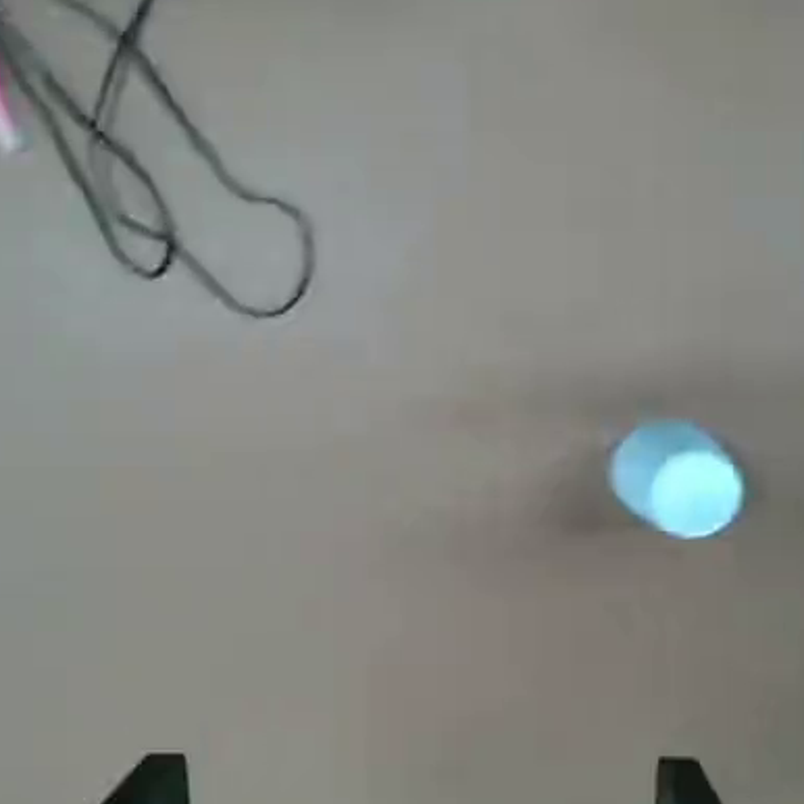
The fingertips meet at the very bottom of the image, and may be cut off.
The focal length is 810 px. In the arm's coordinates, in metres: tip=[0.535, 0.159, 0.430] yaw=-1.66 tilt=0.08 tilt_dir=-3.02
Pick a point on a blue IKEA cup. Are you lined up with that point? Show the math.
Blue IKEA cup: at (675, 480)
Where the gripper would land: (458, 457)
Gap right in the picture: about 0.135 m
Gap up in the picture: about -0.003 m
Picture right, in the arm's axes = (cos(yaw), sin(yaw)) = (cos(-1.66), sin(-1.66)) = (-0.089, -0.996)
Picture up, in the arm's axes = (-sin(yaw), cos(yaw)) = (0.996, -0.089)
Move = gap right * picture right + gap up * picture up = 0.135 * (-0.089, -0.996) + (-0.003) * (0.996, -0.089) = (-0.015, -0.134) m
Target = tip + move = (0.535, 0.159) + (-0.015, -0.134) = (0.520, 0.025) m
Length of the move = sqrt((-0.015)^2 + (-0.134)^2) = 0.135 m
Lined up (within 0.02 m)? 0.135 >= 0.02, so no
